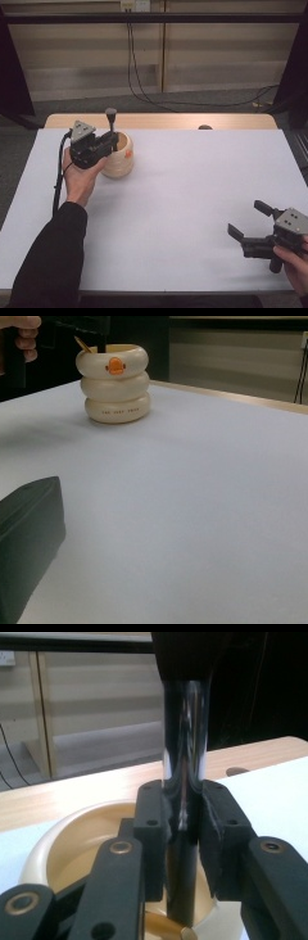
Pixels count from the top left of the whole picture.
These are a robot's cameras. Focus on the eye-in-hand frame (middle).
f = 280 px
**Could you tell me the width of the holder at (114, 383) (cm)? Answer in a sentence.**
The true width of the holder at (114, 383) is 9.7 cm.

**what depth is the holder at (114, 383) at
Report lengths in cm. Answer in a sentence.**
Along the camera's viewing axis, the holder at (114, 383) is 37.6 cm out.

